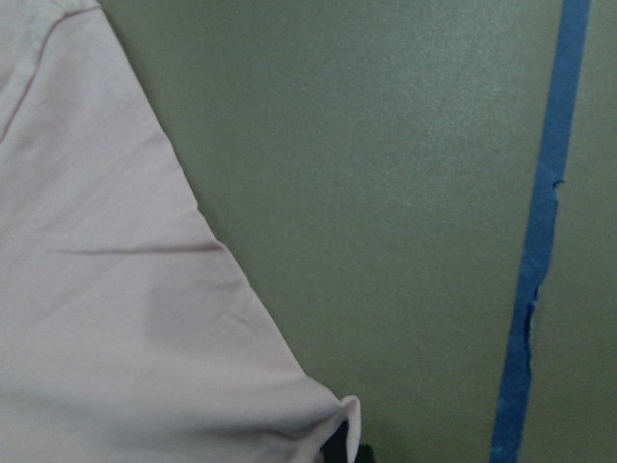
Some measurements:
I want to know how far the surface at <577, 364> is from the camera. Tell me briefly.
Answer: Roughly 15.6 centimetres.
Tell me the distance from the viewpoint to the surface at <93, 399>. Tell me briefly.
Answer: Somewhere near 16.5 centimetres.
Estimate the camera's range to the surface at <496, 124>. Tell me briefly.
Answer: 16.7 centimetres or so.
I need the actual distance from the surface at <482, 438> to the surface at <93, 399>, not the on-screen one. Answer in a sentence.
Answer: It comes to 14.1 centimetres.
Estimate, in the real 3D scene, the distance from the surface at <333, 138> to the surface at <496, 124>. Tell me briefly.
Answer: Approximately 6.1 centimetres.
